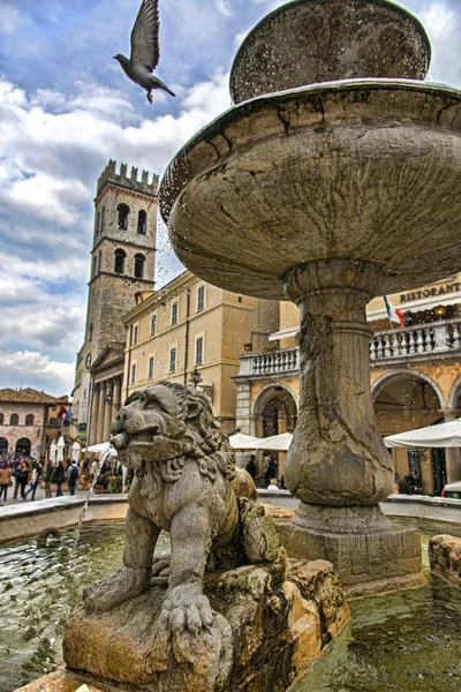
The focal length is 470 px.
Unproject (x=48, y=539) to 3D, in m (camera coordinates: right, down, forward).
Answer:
(-1.94, 2.06, 5.07)

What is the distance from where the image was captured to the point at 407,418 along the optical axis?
17.7 m

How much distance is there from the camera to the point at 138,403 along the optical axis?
2012 millimetres

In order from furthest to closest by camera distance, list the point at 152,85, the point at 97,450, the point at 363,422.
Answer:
the point at 97,450
the point at 152,85
the point at 363,422

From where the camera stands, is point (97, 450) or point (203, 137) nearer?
point (203, 137)

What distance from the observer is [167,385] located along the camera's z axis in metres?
2.08

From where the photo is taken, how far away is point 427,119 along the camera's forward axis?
2.87m

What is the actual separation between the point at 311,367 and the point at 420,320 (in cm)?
1480

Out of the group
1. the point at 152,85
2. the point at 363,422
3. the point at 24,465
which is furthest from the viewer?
the point at 24,465

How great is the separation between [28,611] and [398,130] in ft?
11.9

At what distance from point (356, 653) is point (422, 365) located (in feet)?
42.7

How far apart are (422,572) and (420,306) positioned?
523 inches

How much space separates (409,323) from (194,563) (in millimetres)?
15680

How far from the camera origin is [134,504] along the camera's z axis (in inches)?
81.4

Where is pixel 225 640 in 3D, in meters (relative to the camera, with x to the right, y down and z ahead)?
(-0.02, 0.99, 1.60)

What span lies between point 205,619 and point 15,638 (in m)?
1.45

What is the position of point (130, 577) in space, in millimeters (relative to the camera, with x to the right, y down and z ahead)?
(-413, 958, 1969)

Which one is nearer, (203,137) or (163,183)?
(203,137)

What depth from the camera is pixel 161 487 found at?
6.55 feet

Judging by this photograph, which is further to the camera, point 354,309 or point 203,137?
point 354,309

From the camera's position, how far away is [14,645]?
7.76 ft

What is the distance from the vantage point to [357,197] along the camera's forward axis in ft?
10.1

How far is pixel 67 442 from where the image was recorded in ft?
88.7
